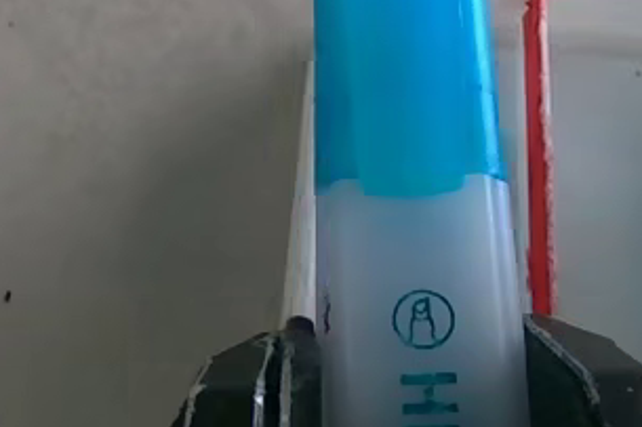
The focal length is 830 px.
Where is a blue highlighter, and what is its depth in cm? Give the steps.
Location: (411, 282)
Opposite edges: (322, 353), (522, 341)
Apparent size = √((522 − 322)² + (353 − 341)²) = 200 px
True size ≈ 2.1 cm
Distance from the camera = focal length × true size ÷ apparent size = 830 × 2.1 ÷ 200 = 8.7 cm
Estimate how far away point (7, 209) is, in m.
0.14
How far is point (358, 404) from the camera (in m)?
0.09
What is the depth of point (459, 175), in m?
0.09
